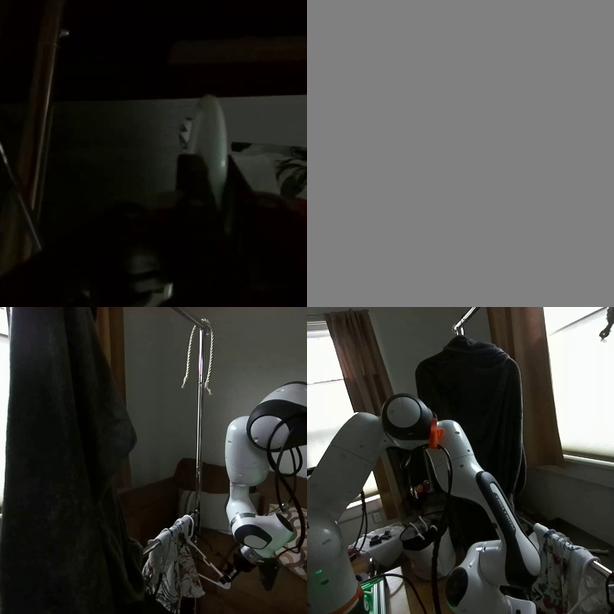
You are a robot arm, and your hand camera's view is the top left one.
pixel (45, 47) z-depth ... 39.6 cm.
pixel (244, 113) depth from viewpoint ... 45.1 cm.
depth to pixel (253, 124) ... 46.3 cm.
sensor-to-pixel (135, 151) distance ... 55.8 cm.
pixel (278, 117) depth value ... 45.9 cm.
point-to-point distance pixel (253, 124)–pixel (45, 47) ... 22.1 cm.
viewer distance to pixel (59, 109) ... 48.4 cm.
